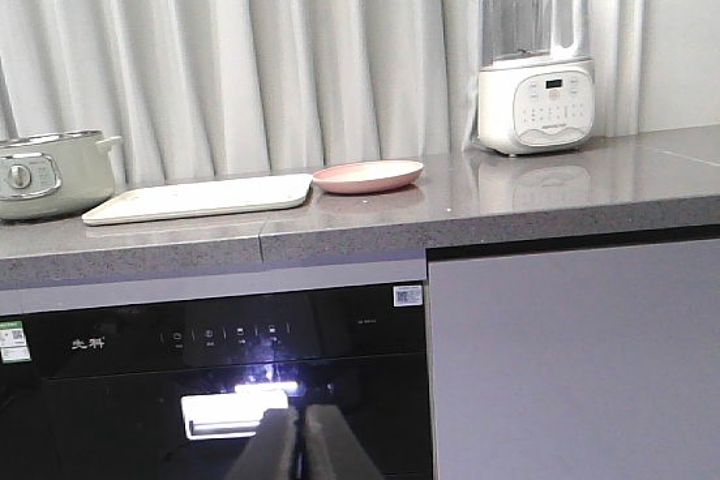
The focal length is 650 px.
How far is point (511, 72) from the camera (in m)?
1.216
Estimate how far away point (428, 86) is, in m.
1.413
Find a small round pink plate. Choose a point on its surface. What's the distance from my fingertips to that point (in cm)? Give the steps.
Where the fingertips would meet: pixel (301, 454), depth ~ 12.0 cm
Small round pink plate: pixel (385, 179), depth ~ 105.2 cm
Forward = object depth - fingertip depth = 105.2 - 12.0 = 93.2 cm
Right of the fingertips ~ 13.7 cm
Down from the fingertips ~ -21.6 cm
Total distance = sqrt(forward**2 + right**2 + down**2) = sqrt(93.2**2 + 13.7**2 + (-21.6)**2) = 96.6 cm
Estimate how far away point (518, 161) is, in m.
1.241
